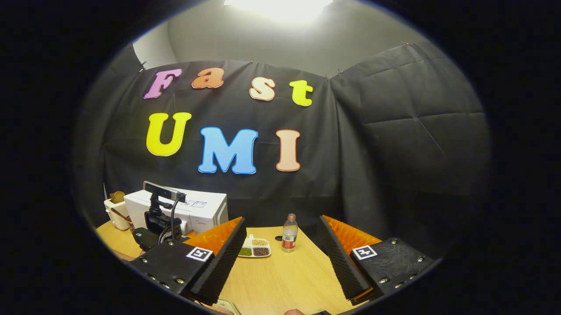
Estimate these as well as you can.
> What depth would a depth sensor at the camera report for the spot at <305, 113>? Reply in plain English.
Seen from the camera, the spot at <305, 113> lies at a depth of 93.4 cm.
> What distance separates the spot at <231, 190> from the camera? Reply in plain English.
The spot at <231, 190> lies at roughly 77.3 cm from the camera.
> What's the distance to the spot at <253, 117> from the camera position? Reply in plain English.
Looking through the camera, the spot at <253, 117> is about 83.7 cm away.
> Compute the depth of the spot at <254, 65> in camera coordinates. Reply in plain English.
The distance from the camera to the spot at <254, 65> is 88.6 cm.
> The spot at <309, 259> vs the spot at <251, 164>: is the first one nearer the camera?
Yes.
